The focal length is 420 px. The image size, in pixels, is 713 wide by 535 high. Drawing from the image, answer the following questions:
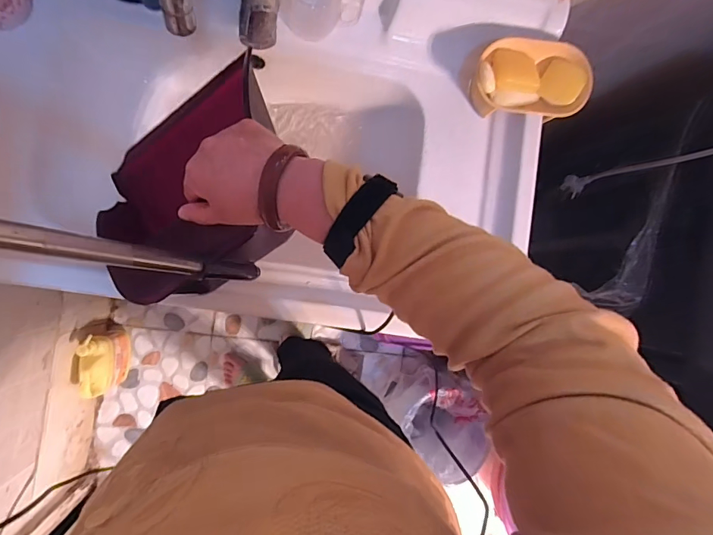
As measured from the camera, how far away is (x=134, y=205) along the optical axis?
0.527 meters

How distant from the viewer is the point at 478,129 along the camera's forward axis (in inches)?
23.76

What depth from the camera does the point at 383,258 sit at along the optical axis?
292 millimetres

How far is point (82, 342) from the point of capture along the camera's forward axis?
1.005 meters

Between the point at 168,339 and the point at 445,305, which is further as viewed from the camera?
the point at 168,339

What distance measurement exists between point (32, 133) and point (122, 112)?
0.395 feet

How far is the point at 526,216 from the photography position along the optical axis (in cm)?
57.7

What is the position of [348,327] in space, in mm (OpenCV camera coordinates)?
(-11, 77, 539)

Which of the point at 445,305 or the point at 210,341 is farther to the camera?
the point at 210,341

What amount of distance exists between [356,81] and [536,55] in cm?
24.3

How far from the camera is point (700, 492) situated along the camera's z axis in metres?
0.171

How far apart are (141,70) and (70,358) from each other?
757mm

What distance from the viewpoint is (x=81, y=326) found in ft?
3.427

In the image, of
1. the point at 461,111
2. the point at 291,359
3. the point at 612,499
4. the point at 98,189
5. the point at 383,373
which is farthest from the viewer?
the point at 383,373

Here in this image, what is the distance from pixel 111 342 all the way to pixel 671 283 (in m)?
1.179

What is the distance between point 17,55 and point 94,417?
1.019 meters

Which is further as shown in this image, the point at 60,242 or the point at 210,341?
the point at 210,341

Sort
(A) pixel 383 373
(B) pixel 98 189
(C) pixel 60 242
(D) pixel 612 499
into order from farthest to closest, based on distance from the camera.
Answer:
(A) pixel 383 373, (B) pixel 98 189, (C) pixel 60 242, (D) pixel 612 499

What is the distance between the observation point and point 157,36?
0.598 meters

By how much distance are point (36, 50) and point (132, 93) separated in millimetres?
116

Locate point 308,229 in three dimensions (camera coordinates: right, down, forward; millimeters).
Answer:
(-37, -29, 320)

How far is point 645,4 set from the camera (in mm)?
631

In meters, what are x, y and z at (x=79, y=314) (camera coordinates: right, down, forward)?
(-0.694, 0.118, 1.025)
